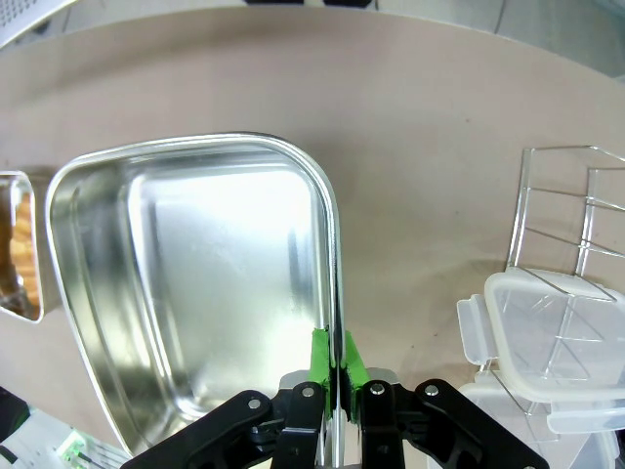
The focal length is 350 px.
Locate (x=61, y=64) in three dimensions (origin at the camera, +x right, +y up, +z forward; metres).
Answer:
(-0.316, 0.226, 0.321)

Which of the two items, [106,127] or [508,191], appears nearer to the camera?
[508,191]

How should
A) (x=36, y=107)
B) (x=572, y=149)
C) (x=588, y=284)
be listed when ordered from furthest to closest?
1. (x=36, y=107)
2. (x=588, y=284)
3. (x=572, y=149)

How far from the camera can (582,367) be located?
0.321 m

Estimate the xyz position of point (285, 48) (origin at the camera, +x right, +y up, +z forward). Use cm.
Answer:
(-2.5, 18.4, 29.5)

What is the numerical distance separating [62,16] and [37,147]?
1.559 meters

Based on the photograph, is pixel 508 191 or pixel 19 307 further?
pixel 19 307

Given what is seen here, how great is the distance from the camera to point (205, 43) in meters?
0.301

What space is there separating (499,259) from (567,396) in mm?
159

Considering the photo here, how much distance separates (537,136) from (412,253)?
0.172 metres

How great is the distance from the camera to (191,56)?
30.5 cm

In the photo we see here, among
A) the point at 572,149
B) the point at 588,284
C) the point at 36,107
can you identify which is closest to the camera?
the point at 572,149

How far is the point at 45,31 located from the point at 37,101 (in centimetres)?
158.6

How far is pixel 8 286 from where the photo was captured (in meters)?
0.365

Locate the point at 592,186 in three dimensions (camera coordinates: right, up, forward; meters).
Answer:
(0.290, 0.061, 0.281)

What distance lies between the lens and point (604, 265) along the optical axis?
0.966 ft

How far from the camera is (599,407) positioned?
0.272 meters

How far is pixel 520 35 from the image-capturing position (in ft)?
3.252

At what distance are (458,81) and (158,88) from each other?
0.295m

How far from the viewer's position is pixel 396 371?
1.138 feet

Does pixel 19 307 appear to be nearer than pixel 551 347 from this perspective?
No

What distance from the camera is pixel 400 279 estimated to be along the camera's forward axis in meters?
0.327

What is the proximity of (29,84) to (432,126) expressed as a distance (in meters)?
0.505
